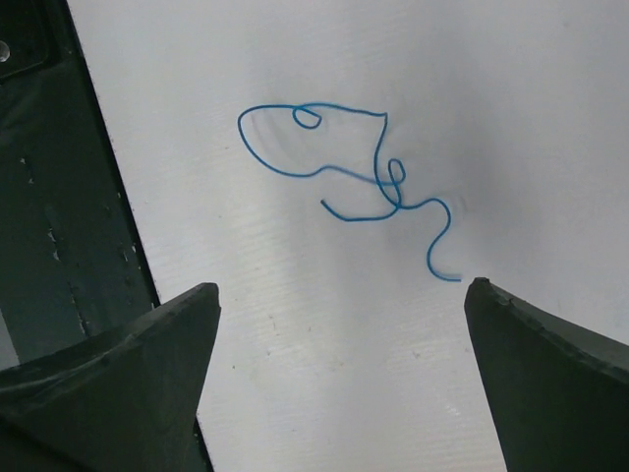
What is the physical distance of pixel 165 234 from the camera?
12.19 inches

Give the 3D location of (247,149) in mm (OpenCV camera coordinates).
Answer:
(-44, -57, 288)

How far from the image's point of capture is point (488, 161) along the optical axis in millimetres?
256

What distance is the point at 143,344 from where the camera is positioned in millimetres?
96

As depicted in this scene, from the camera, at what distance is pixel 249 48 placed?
279 millimetres

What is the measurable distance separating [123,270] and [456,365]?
247 millimetres

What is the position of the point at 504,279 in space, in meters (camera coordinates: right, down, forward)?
(0.122, 0.028, 0.263)

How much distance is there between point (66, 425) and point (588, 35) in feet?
0.974

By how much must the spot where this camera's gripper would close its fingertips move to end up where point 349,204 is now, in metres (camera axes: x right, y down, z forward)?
(0.013, -0.040, 0.129)

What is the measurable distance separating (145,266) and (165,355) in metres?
0.228

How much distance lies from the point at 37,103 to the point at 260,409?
273mm

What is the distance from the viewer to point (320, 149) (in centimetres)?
27.7

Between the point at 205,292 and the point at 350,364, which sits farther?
the point at 350,364

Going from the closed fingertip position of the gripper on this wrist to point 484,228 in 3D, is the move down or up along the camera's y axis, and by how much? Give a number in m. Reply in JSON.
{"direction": "up", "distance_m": 0.024}

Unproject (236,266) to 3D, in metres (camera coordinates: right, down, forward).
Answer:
(-0.054, 0.022, 0.301)

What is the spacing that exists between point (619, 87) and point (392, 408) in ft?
0.815

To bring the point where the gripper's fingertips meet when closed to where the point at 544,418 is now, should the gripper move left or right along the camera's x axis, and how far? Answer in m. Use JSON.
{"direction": "right", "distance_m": 0.041}

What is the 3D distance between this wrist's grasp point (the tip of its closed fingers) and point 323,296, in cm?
14.3

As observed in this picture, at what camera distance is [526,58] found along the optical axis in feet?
0.798

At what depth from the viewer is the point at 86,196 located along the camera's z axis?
12.62 inches

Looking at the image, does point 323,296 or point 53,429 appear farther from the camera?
point 323,296

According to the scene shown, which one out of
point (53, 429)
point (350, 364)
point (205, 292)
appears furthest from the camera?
point (350, 364)

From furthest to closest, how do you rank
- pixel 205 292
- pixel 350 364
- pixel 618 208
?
1. pixel 350 364
2. pixel 618 208
3. pixel 205 292

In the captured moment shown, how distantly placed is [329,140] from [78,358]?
215 millimetres

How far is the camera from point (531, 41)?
24.2 centimetres

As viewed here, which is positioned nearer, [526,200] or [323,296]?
[526,200]

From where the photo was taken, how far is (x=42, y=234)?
33.2cm
